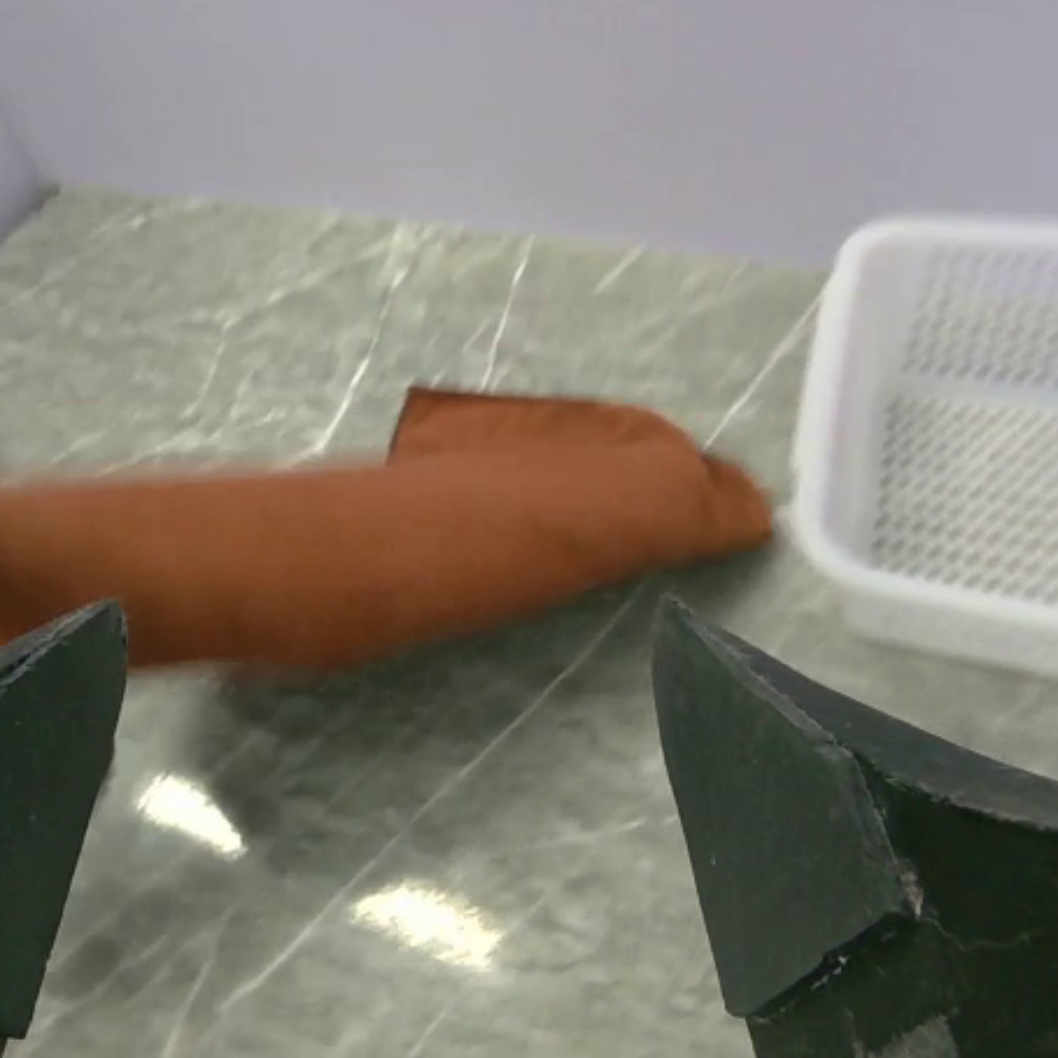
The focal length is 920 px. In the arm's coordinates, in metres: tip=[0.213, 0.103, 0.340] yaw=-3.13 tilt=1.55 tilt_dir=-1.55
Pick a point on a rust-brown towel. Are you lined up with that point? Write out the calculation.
Rust-brown towel: at (509, 504)
Spot straight below the gripper: (565, 1013)
Offset right in the picture ~ 0.001 m
Offset up in the picture ~ 0.199 m
Picture right, in the arm's axes = (cos(yaw), sin(yaw)) = (cos(-3.13), sin(-3.13)) = (-1.000, -0.012)
Picture up, in the arm's axes = (-sin(yaw), cos(yaw)) = (0.012, -1.000)
Move = offset right * picture right + offset up * picture up = 0.001 * (-1.000, -0.012) + 0.199 * (0.012, -1.000) = (0.001, -0.199) m
Goal = tip + move = (0.213, 0.103) + (0.001, -0.199) = (0.214, -0.096) m
Length of the move = sqrt(0.001**2 + (-0.199)**2) = 0.199 m
Lined up (within 0.02 m)? 0.199 >= 0.02, so no
